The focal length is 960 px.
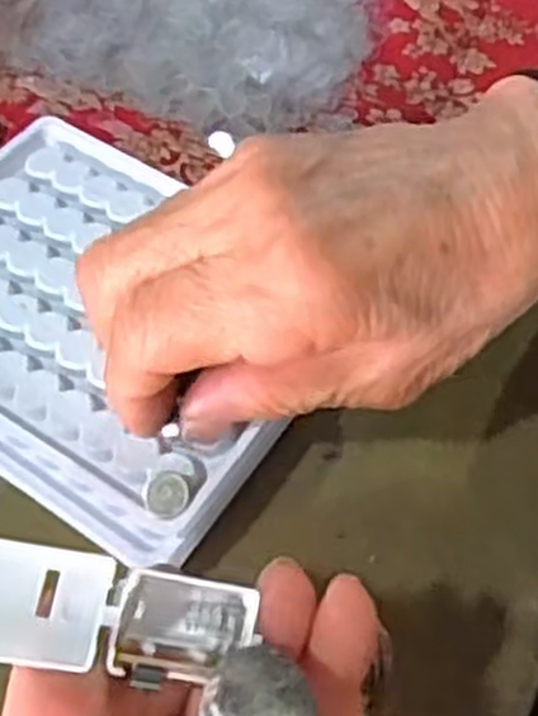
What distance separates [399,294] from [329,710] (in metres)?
0.086

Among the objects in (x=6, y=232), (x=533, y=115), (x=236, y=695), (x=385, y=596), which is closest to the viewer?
(x=236, y=695)

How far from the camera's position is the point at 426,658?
259 mm

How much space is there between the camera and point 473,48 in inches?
14.46

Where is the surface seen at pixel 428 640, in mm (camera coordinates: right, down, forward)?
(42, 72, 261)

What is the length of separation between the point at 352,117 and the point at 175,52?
74 millimetres

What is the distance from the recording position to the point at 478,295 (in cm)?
22.6

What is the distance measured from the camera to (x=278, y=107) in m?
0.353

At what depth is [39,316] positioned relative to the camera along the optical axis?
295 mm

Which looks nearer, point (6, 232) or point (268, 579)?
point (268, 579)

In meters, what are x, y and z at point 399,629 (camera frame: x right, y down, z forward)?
(0.035, 0.070, 0.263)

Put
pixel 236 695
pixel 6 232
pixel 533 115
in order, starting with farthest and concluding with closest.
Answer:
pixel 6 232 > pixel 533 115 > pixel 236 695

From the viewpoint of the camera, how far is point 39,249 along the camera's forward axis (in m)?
0.308

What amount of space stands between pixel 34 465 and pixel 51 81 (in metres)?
0.162

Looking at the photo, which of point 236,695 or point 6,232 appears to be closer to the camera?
point 236,695

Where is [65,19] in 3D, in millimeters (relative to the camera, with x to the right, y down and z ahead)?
(-82, -135, 380)

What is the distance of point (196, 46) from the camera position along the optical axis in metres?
0.366

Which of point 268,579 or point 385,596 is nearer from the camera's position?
point 268,579

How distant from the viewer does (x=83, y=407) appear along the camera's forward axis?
0.278 m

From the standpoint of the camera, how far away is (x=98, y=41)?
1.219ft

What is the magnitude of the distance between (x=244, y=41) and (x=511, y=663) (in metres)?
0.239

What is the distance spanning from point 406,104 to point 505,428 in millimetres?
132

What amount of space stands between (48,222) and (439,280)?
5.72 inches
